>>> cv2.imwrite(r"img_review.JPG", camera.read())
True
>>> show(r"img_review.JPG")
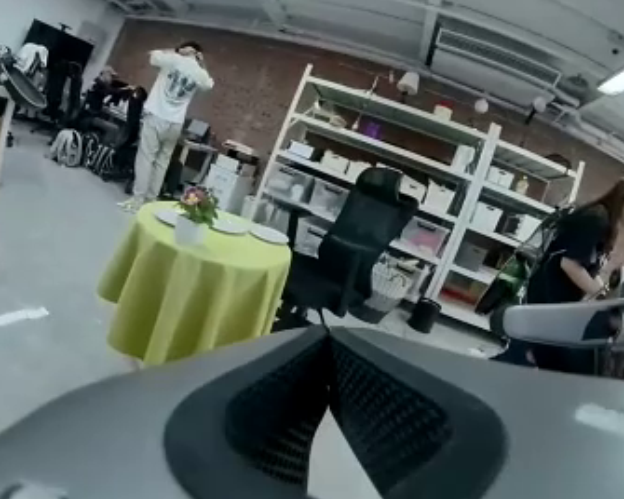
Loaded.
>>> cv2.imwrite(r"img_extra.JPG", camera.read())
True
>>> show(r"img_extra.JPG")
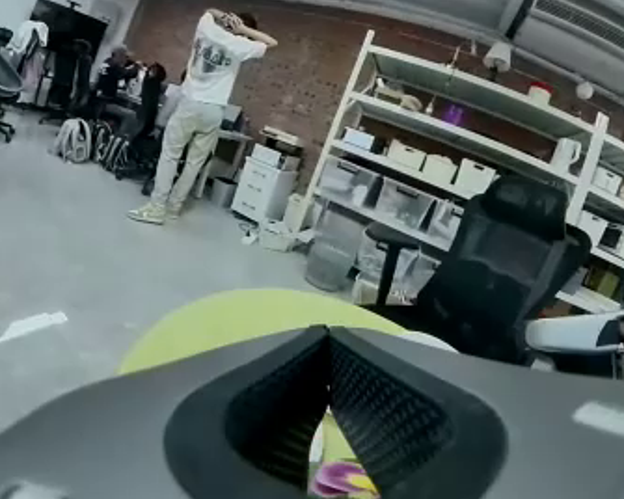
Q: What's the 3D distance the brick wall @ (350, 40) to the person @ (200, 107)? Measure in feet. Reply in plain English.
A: Straight line: 6.0 ft.
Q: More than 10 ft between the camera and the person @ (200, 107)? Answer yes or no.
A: no
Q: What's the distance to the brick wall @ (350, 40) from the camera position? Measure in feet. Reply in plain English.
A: It's 7.9 ft away.
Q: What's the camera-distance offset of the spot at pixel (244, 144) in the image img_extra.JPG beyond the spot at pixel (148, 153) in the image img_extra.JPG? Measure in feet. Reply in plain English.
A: 1.7 ft, approximately.
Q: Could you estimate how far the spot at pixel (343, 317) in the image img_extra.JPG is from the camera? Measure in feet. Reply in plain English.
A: I'd estimate 1.6 ft.
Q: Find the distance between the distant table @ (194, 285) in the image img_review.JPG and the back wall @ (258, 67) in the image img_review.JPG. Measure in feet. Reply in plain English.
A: Roughly 11.9 ft in a straight line.
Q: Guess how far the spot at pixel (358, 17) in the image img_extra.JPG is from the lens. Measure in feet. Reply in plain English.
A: Close to 7.6 ft.
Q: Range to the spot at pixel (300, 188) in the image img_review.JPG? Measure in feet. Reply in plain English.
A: It's about 8.7 ft away.
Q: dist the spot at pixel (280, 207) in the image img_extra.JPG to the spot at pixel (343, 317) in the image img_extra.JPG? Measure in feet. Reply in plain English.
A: About 7.5 ft, straight-line.
